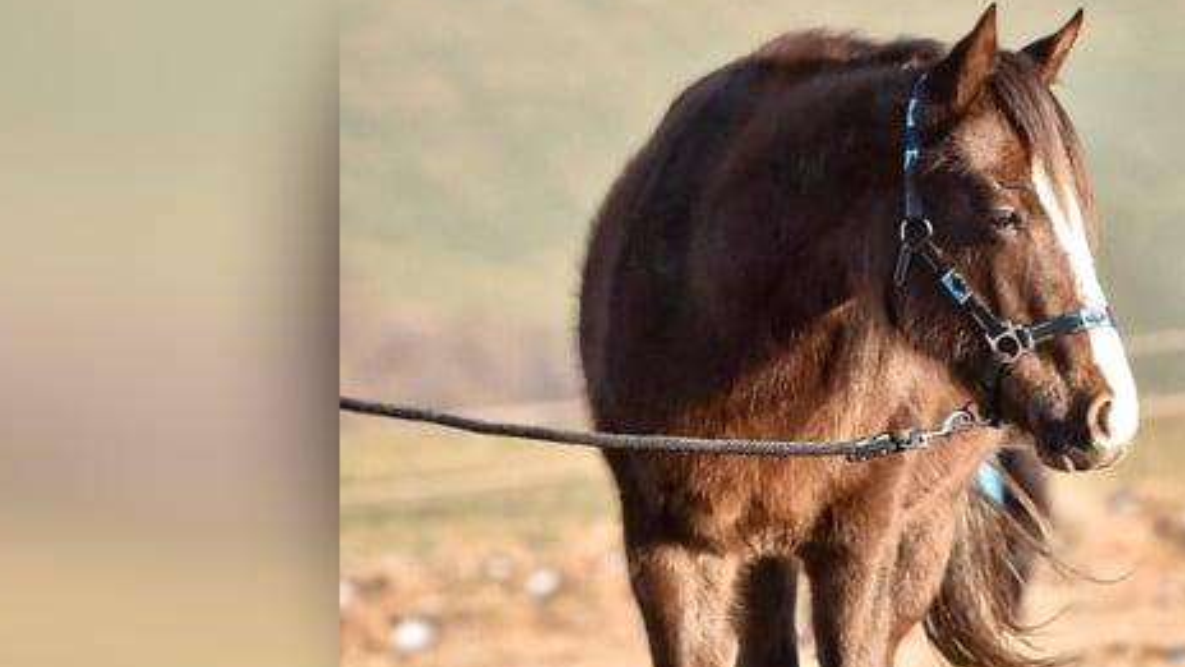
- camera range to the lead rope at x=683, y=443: 15.1 feet
